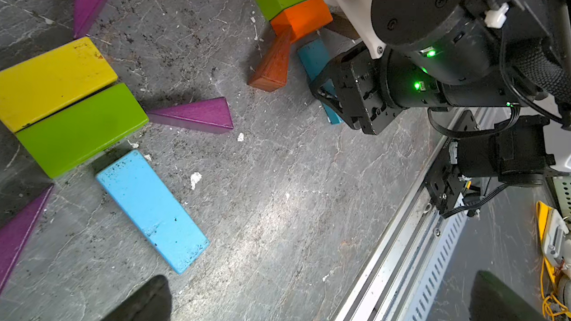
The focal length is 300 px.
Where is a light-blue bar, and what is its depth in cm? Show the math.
Pixel: (153, 211)
Edges: (115, 162), (195, 258)
Apparent size = sqrt((195 - 115)**2 + (258 - 162)**2) = 125 px
Actual size ~ 8.5 cm
Distance = focal length * actual size / apparent size = 300 * 8.5 / 125 = 20.4 cm
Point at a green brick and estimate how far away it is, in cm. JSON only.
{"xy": [81, 128], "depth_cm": 18.1}
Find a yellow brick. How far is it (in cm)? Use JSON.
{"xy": [44, 82], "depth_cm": 17.4}
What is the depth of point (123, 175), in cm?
20.3
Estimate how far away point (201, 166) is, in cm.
24.9
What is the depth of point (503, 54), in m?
0.163
